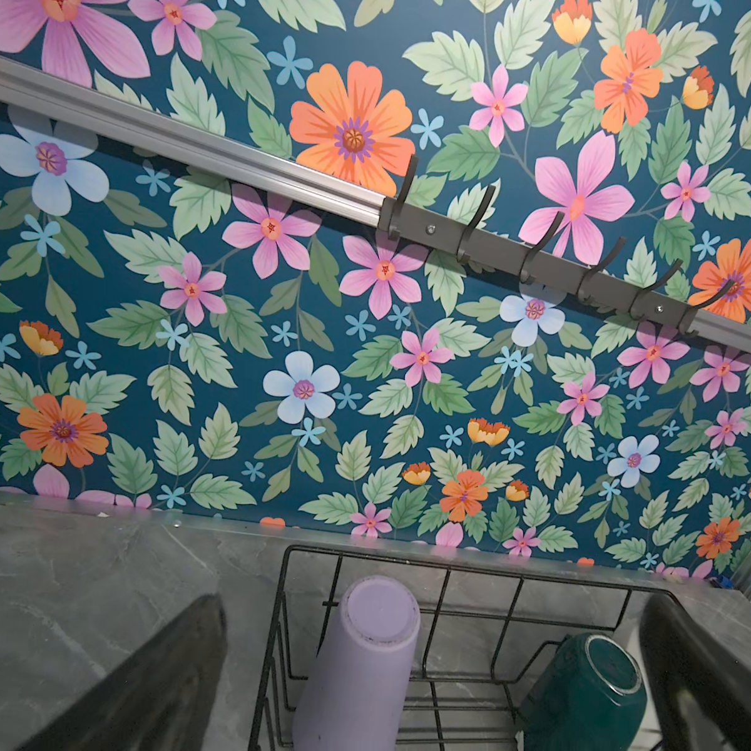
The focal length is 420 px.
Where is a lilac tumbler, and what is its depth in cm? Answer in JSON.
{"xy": [352, 699], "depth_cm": 29.2}
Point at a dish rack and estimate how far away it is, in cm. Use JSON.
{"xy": [473, 645], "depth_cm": 48.7}
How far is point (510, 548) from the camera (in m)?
0.67
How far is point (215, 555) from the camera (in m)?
0.48
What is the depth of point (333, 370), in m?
0.51
